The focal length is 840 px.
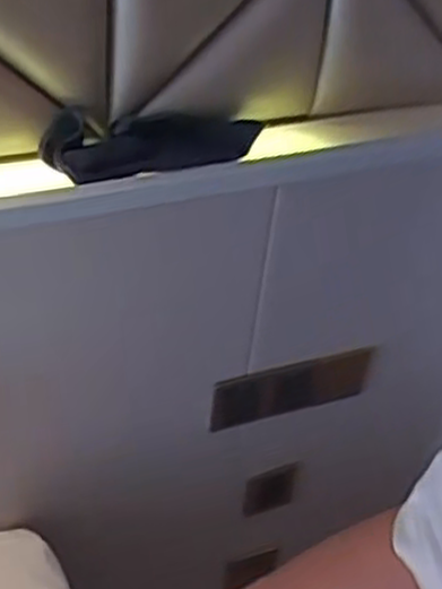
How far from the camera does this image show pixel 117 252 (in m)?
1.01

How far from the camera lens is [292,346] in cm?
122.5

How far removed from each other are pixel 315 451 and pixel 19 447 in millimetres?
499

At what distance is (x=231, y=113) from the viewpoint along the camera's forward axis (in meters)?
1.09

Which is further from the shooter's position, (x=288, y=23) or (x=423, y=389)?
(x=423, y=389)

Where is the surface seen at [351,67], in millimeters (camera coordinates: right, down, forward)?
(164, -290, 1169)

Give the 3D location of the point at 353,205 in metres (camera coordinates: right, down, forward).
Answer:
(0.167, -0.111, 1.139)

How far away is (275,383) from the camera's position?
1241mm

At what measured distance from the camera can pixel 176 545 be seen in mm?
1321

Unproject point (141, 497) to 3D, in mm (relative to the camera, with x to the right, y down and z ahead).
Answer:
(-117, 303, 1227)

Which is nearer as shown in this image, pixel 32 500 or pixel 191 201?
pixel 191 201

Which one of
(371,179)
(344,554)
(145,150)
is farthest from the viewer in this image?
(371,179)

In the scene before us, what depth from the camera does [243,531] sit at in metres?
1.39

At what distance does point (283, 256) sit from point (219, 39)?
0.912ft

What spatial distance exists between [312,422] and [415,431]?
21.4cm

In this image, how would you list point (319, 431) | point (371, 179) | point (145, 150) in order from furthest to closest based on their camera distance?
point (319, 431) > point (371, 179) > point (145, 150)

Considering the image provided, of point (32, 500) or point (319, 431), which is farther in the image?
point (319, 431)

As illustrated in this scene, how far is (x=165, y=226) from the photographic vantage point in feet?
3.35

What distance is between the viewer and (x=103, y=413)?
3.711 feet

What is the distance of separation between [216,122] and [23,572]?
630 mm

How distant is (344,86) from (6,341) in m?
0.56

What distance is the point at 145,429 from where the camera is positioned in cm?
117.3

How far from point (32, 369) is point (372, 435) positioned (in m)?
0.61
